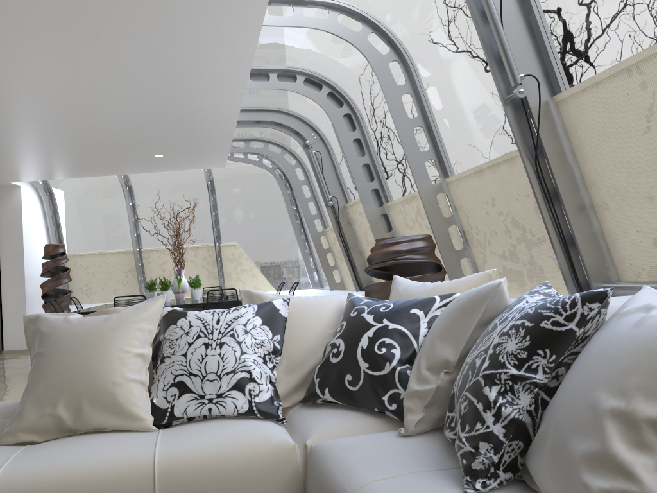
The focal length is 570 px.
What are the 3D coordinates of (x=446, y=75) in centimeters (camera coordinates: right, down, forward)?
(90, -131, 436)

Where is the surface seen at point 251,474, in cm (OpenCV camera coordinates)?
(-24, 73, 181)

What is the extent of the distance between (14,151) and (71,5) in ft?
14.8

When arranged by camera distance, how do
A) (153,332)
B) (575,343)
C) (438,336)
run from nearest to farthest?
(575,343) < (438,336) < (153,332)

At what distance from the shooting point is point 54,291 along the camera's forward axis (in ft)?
32.4

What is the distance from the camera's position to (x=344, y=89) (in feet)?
20.3

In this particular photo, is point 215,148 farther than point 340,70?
Yes

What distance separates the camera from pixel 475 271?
4.87m

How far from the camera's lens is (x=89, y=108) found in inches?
236

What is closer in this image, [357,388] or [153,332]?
[357,388]

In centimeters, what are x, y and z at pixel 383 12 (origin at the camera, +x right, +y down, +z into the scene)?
(44, -189, 459)

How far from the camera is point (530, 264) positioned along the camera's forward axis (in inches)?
160

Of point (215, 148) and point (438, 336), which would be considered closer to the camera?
point (438, 336)

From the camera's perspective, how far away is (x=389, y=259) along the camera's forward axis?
12.7 feet

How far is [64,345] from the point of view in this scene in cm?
214

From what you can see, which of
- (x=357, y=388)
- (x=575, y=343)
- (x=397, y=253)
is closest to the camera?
(x=575, y=343)

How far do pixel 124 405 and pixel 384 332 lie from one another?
98 centimetres

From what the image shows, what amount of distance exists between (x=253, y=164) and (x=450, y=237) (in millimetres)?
5908

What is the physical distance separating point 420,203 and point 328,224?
3871 millimetres

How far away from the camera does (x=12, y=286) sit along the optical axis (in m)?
9.87

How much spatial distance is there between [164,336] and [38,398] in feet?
1.63

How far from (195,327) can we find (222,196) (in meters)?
8.83

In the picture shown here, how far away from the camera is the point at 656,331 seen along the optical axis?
102 cm
